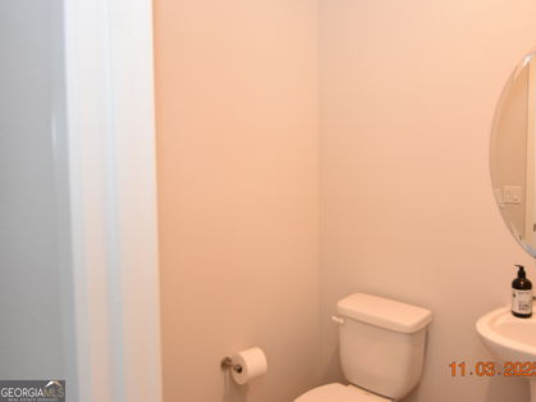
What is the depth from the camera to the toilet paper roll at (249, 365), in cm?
200.4
